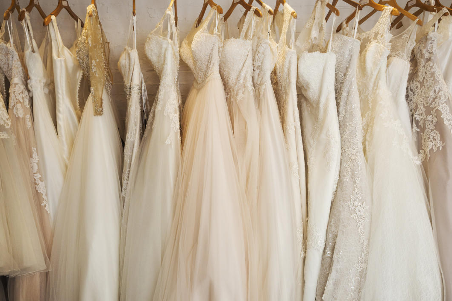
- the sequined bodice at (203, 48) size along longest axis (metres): 0.4
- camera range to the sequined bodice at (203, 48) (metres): 1.7
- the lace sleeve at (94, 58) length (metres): 0.5
